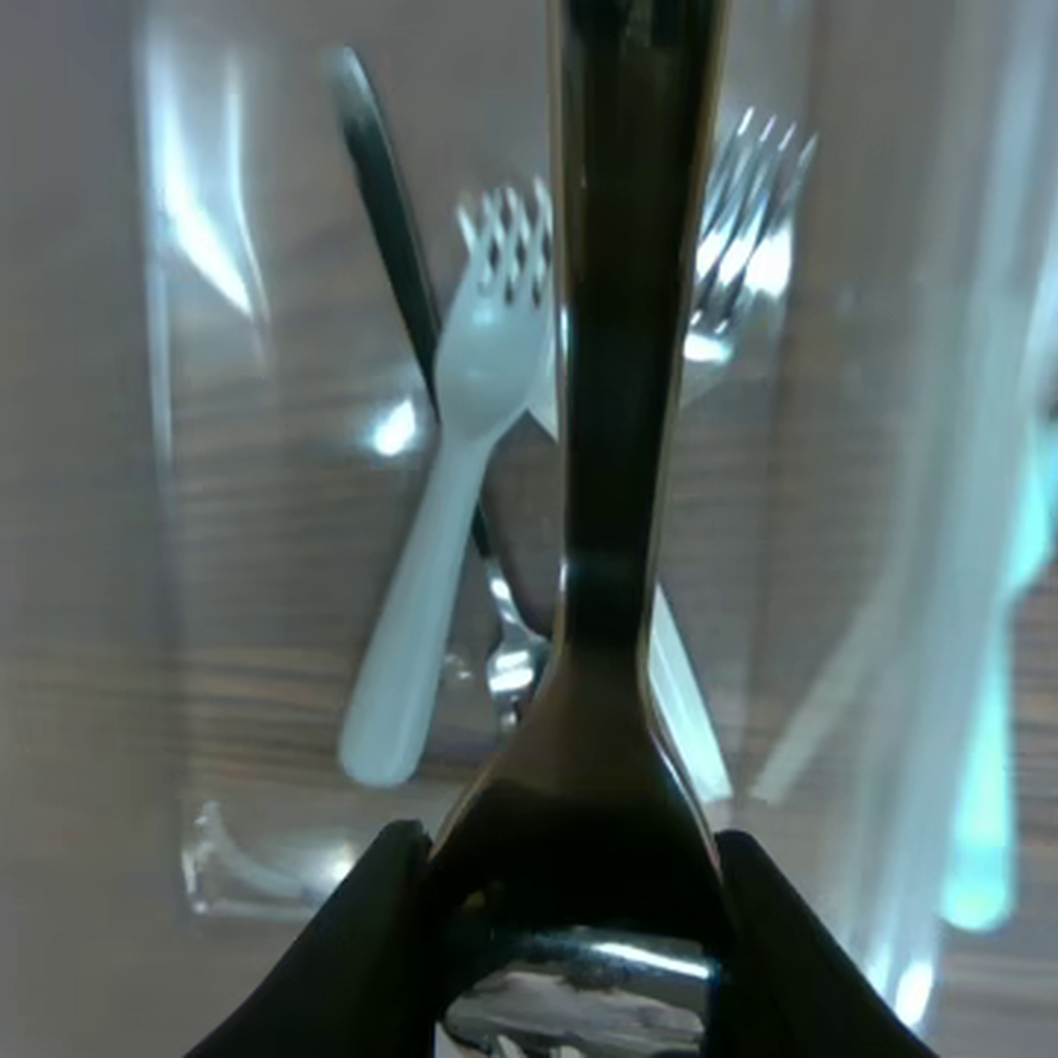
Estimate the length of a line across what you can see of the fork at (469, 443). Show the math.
Physical size ≈ 16.2 cm
Opposite edges: (389, 784), (526, 206)
Size in pixels = √((526 - 389)² + (784 - 206)²) = 594 px
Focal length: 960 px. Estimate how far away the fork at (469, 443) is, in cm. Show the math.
Distance from the camera = focal length · physical size / size in pixels = 960 · 16.2 / 594 = 26.2 cm
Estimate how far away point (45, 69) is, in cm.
23.0
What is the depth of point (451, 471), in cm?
25.1
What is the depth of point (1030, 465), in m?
0.240
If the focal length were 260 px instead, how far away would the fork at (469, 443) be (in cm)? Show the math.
Distance from the camera = focal length · physical size / size in pixels = 260 · 16.2 / 594 = 7.1 cm
